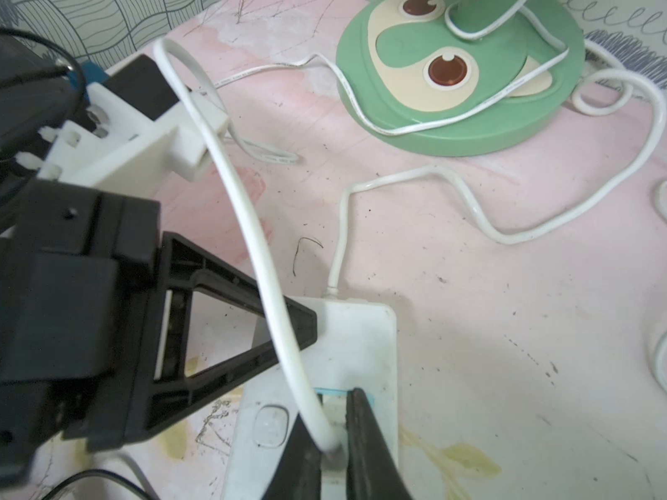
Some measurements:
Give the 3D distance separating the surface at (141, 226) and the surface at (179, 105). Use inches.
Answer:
Approximately 2.9 inches.
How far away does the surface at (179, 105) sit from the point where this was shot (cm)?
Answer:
Approximately 13.0 centimeters.
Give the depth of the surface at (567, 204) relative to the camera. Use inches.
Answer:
Approximately 8.5 inches.
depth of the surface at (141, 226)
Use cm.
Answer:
Approximately 8.6 centimeters.
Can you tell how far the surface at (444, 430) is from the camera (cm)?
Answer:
Approximately 15.5 centimeters.
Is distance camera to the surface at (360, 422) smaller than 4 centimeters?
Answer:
No.
